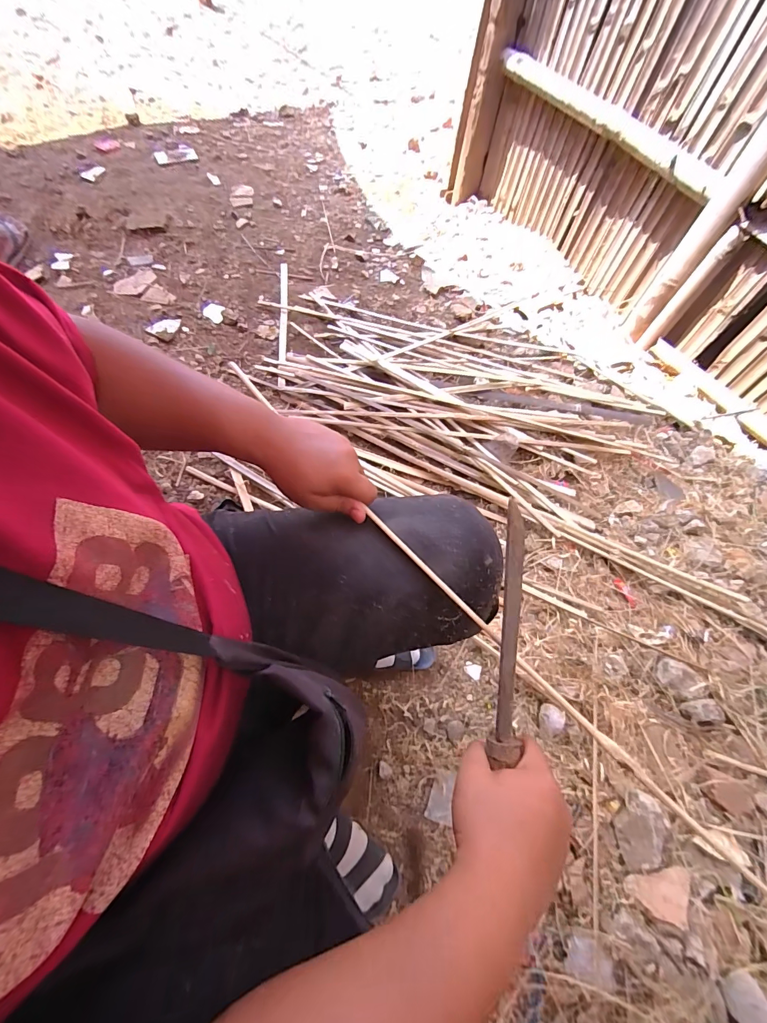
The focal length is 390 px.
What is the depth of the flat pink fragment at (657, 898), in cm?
57.4
